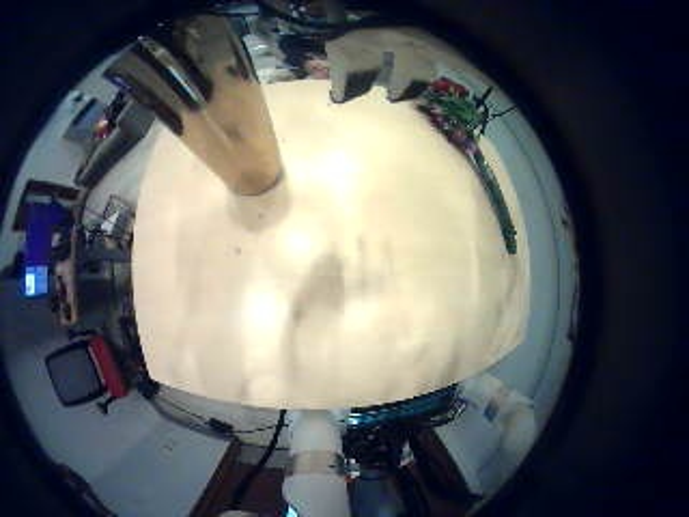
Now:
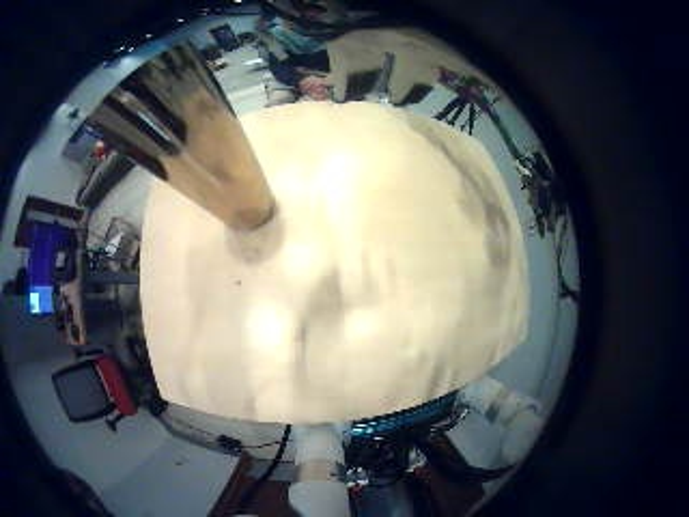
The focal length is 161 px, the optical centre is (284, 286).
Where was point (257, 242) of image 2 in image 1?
[260, 209]
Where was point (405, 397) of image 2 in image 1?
[403, 388]
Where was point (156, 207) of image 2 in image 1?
[158, 177]
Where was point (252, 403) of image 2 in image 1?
[247, 386]
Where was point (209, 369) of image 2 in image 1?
[201, 346]
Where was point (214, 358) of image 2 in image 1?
[207, 334]
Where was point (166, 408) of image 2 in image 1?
[158, 390]
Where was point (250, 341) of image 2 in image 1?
[247, 317]
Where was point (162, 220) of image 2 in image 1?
[163, 190]
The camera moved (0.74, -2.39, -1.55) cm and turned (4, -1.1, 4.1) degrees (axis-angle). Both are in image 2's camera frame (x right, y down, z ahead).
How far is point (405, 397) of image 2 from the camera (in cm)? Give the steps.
In image 1: (403, 388)
Lens distortion: too large to triangulate
Depth by eye ≈ 22.6 cm
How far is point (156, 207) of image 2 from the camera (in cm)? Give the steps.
In image 1: (158, 177)
Lens distortion: too large to triangulate
Depth by eye ≈ 33.0 cm
